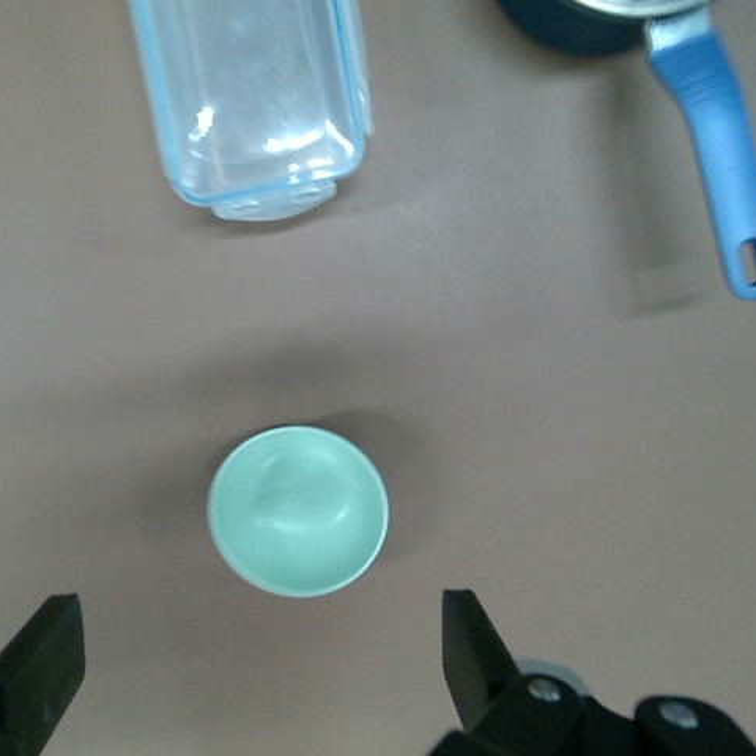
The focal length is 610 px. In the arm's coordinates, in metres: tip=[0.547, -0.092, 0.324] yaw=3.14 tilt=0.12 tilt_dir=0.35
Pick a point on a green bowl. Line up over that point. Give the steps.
Green bowl: at (296, 500)
Spot straight below the gripper: (332, 389)
Error right in the picture ≈ -0.030 m
Error up in the picture ≈ -0.092 m
Picture right, in the arm's axes = (cos(yaw), sin(yaw)) = (cos(3.14), sin(3.14)) = (-1.000, 0.002)
Picture up, in the arm's axes = (-sin(yaw), cos(yaw)) = (-0.002, -1.000)
Move = error right × picture right + error up × picture up = -0.030 × (-1.000, 0.002) + (-0.092) × (-0.002, -1.000) = (0.030, 0.092) m
Target = tip + move = (0.547, -0.092) + (0.030, 0.092) = (0.577, 0.000) m
Distance to move = √(0.030² + 0.092²) = 0.097 m
Lined up before the move (within 0.02 m)? 0.097 ≥ 0.02, so no
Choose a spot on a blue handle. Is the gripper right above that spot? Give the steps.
Blue handle: at (693, 66)
Spot straight below the gripper: (332, 389)
Error right in the picture ≈ 0.225 m
Error up in the picture ≈ 0.211 m
Picture right, in the arm's axes = (cos(yaw), sin(yaw)) = (cos(3.14), sin(3.14)) = (-1.000, 0.002)
Picture up, in the arm's axes = (-sin(yaw), cos(yaw)) = (-0.002, -1.000)
Move = error right × picture right + error up × picture up = 0.225 × (-1.000, 0.002) + 0.211 × (-0.002, -1.000) = (-0.225, -0.211) m
Target = tip + move = (0.547, -0.092) + (-0.225, -0.211) = (0.322, -0.303) m
Distance to move = √((-0.225)² + (-0.211)²) = 0.308 m
Lined up (within 0.02 m)? 0.308 ≥ 0.02, so no
